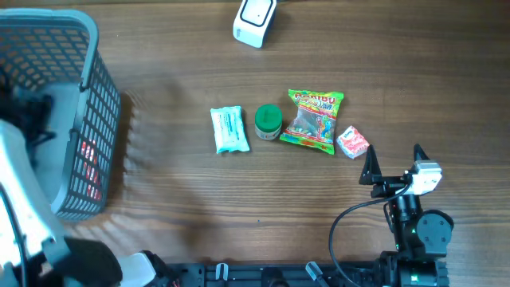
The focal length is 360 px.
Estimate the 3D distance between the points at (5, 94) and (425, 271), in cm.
70.9
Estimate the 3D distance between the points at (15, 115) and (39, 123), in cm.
14.2
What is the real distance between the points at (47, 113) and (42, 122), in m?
0.018
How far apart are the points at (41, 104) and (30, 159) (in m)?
0.094
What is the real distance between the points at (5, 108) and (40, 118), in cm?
16.7
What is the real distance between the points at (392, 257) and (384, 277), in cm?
7.7
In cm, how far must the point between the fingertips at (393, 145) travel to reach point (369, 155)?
5.6
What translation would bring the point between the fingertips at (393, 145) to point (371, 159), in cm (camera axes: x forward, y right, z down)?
-3.5, -5.5, 2.6
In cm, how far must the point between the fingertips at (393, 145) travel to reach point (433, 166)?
8.4
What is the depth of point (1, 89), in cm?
53.5
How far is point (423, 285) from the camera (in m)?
0.621
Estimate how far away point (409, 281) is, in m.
0.623
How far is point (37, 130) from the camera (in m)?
0.621
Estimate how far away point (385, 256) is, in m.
0.715
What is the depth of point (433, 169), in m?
0.696
